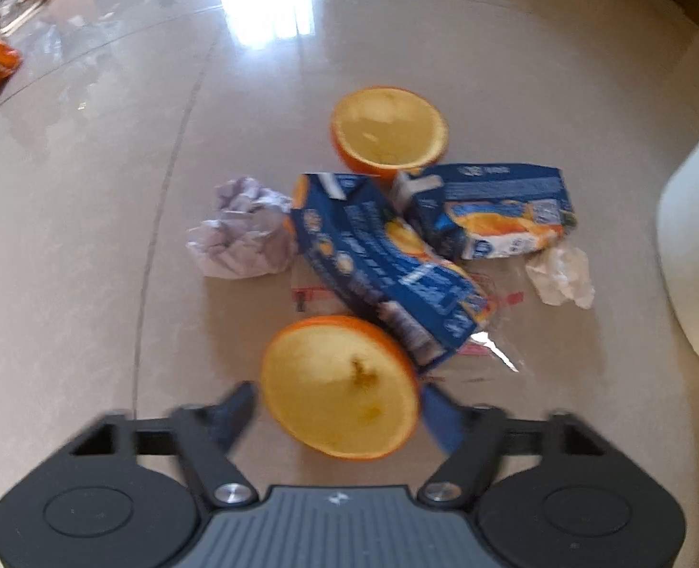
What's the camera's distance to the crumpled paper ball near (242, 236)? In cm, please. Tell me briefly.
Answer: Depth: 20.7 centimeters.
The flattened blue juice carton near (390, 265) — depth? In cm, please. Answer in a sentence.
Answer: The camera is 16.5 centimeters from the flattened blue juice carton near (390, 265).
